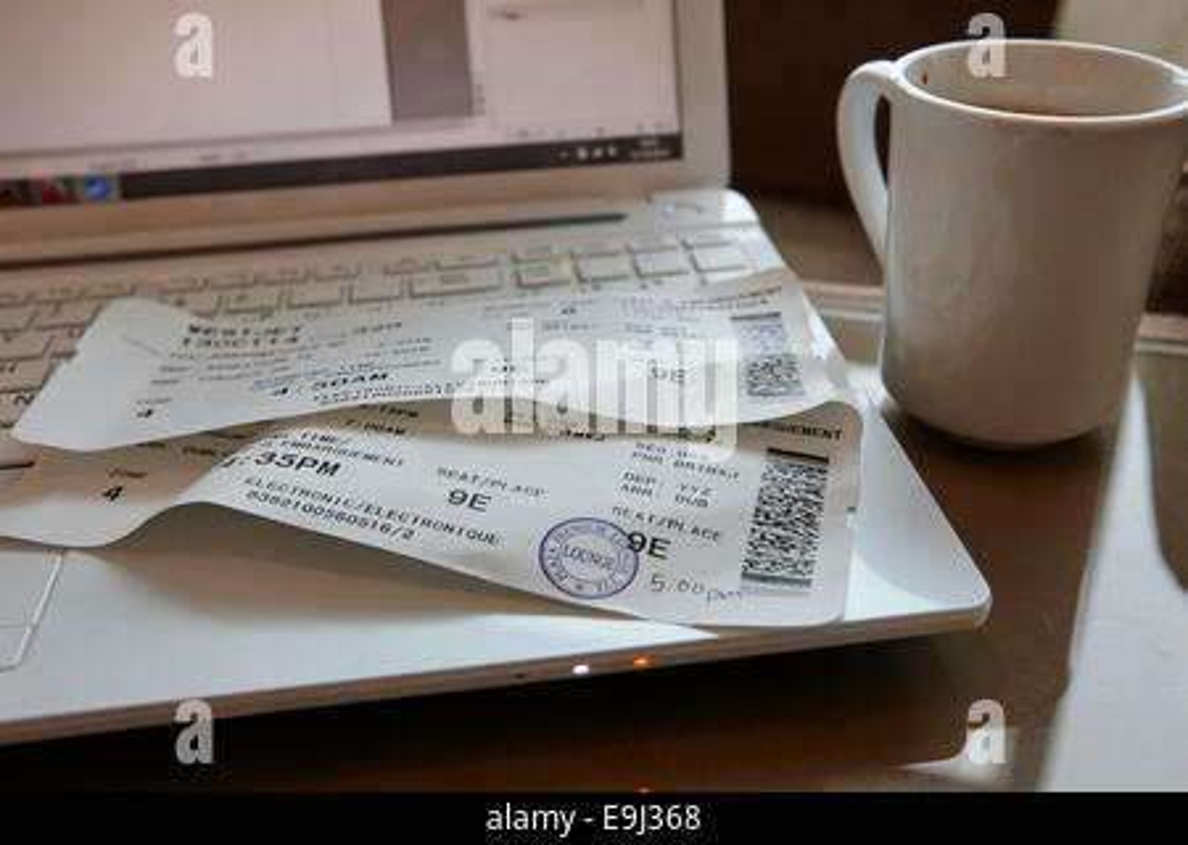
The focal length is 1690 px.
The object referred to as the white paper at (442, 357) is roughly 20.4cm long.
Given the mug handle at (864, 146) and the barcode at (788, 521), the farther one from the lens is the mug handle.
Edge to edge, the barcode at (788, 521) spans 1.5cm.
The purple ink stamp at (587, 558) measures 2.2cm across.
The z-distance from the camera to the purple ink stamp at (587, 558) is 37.9cm.
